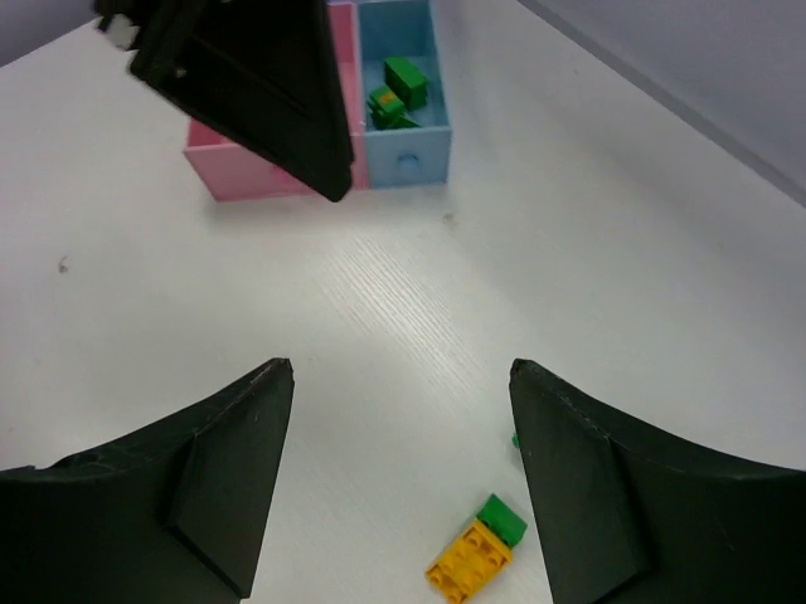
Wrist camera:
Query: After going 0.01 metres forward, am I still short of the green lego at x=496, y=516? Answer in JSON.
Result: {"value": true}
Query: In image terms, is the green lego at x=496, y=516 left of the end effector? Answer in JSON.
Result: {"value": false}
